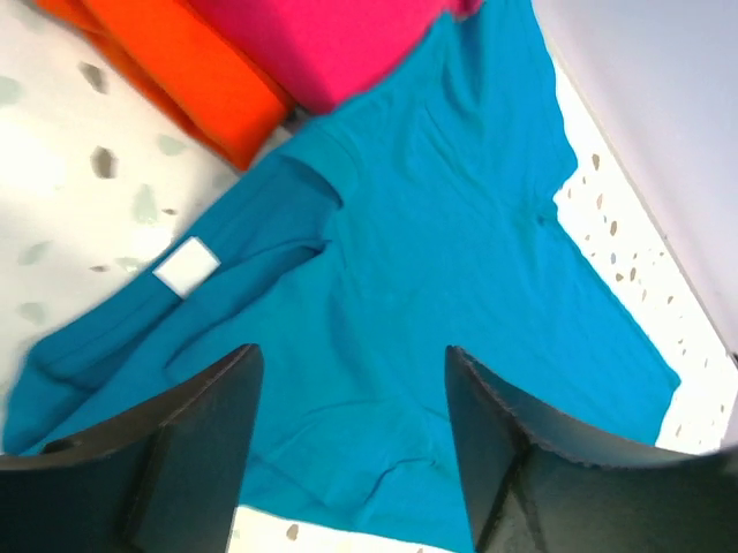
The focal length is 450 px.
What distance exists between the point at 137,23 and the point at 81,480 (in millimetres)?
194

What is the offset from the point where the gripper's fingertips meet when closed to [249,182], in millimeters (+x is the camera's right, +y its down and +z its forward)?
(-55, -73, 76)

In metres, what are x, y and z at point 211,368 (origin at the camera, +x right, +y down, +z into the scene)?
(-0.044, 0.023, 0.120)

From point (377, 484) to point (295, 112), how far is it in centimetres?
25.0

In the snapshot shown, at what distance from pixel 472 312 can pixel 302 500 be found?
0.181 m

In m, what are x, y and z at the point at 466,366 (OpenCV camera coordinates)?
(0.024, 0.023, 0.120)

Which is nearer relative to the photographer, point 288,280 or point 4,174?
point 4,174

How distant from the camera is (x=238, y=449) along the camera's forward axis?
122mm

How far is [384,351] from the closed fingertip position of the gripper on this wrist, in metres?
0.161

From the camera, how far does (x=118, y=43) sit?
0.609ft

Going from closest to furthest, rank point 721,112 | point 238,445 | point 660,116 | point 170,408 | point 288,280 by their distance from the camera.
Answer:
1. point 170,408
2. point 238,445
3. point 288,280
4. point 721,112
5. point 660,116

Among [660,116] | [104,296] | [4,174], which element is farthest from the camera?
[660,116]

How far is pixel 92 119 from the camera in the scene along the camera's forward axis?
20.1 cm

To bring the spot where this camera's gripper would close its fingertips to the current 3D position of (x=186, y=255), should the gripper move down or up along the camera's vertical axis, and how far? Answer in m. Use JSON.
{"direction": "up", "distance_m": 0.037}

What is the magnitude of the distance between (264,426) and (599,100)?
0.423m

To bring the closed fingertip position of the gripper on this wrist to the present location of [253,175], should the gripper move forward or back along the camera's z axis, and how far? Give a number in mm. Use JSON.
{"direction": "forward", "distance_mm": 73}

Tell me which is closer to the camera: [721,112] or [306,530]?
[306,530]

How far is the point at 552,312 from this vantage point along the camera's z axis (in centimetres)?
41.8

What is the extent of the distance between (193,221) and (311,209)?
0.062 metres

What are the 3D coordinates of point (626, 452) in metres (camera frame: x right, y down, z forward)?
(0.037, 0.025, 0.066)

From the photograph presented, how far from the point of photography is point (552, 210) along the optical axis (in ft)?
1.303

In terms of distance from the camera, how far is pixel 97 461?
0.200 feet

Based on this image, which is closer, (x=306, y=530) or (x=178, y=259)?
(x=178, y=259)

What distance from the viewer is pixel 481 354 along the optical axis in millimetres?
365

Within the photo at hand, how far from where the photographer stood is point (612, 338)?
0.489 metres

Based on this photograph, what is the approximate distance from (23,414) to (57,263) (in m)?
0.067

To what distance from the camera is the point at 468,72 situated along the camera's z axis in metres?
0.324
